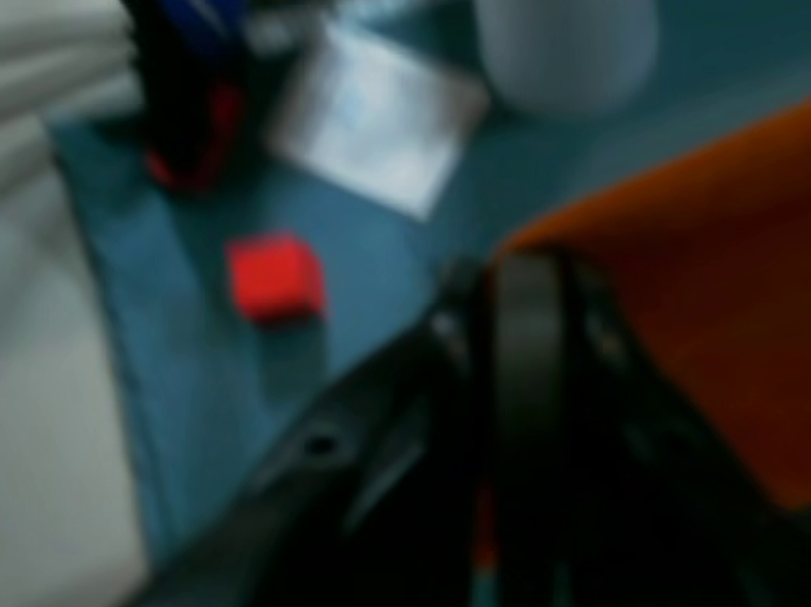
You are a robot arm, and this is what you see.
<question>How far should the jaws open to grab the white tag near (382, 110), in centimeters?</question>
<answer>9.0</answer>
